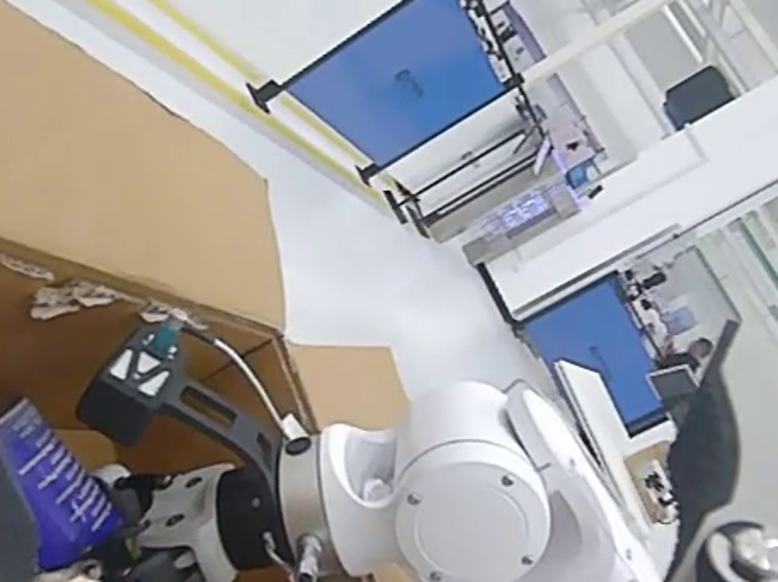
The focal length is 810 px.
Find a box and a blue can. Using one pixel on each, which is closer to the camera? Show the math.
Box: at (63, 210), depth ~ 40.2 cm
Blue can: at (72, 502), depth ~ 45.4 cm
Comparison: 40.2 < 45.4
Closer to the camera: box
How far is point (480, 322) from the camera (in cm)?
631.6
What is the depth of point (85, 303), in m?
0.43
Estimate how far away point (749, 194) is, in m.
6.63
